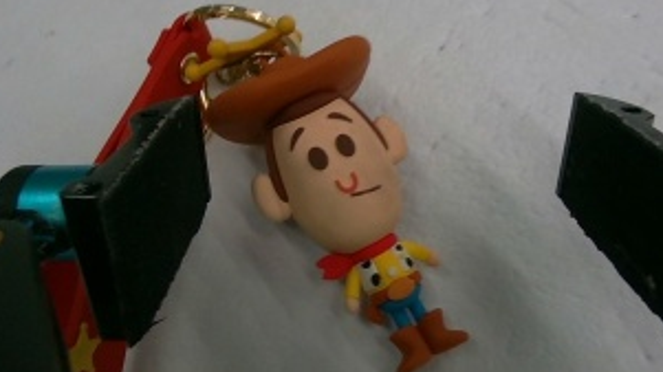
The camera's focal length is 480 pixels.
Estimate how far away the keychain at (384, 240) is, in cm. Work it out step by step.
Real size ~ 7.0 cm
Opposite edges: (271, 58), (450, 346)
Apparent size = sqrt((450 - 271)**2 + (346 - 58)**2) = 339 px
Depth = focal length * real size / apparent size = 480 * 7.0 / 339 = 9.9 cm
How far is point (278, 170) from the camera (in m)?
0.102
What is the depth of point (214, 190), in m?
0.119
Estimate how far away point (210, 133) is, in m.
0.126
